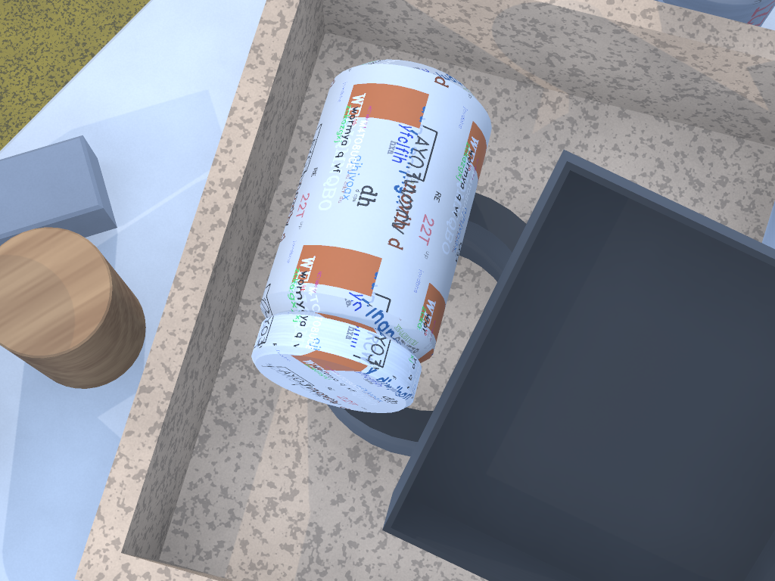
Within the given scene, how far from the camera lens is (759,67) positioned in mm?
453

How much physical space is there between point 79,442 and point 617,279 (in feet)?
0.74

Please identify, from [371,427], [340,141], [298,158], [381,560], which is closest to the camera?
[340,141]

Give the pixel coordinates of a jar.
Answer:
[373, 237]

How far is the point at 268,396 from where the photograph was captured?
485 mm

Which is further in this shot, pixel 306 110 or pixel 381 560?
pixel 306 110

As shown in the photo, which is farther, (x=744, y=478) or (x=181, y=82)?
(x=181, y=82)

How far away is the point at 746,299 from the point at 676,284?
2.4 centimetres

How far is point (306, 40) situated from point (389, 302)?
6.05 inches

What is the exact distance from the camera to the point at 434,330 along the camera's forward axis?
39.5cm

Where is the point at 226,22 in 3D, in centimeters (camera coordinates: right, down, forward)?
(-7.2, -11.9, 52.9)

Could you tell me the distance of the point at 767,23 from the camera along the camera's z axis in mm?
531

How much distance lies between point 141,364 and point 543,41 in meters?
0.21

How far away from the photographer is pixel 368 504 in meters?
0.47

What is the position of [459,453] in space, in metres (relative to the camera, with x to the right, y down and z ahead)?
(0.026, 0.059, 0.429)

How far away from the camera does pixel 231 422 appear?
482 mm

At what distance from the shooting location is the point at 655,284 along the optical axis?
407mm

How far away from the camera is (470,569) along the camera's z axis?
0.41 metres
